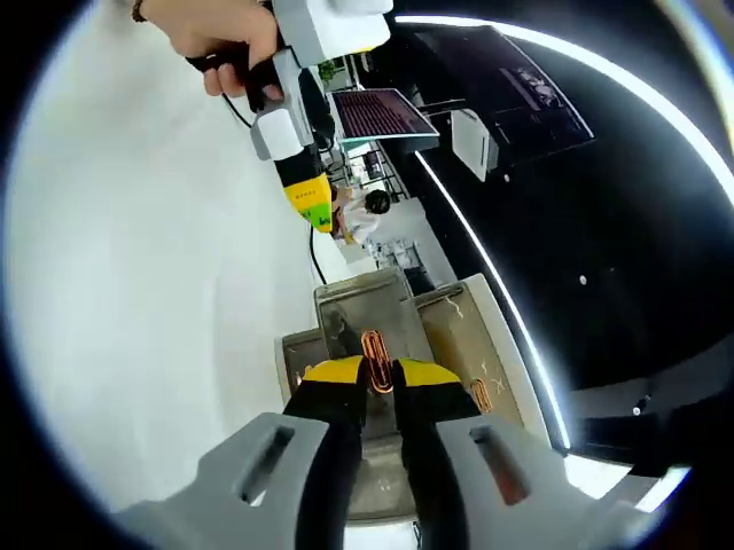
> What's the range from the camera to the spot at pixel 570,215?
194.2 centimetres
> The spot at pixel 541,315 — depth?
288.8 centimetres
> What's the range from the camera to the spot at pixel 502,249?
356.5 centimetres
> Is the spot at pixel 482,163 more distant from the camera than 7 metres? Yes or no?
no
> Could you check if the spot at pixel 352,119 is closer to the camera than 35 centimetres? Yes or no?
no
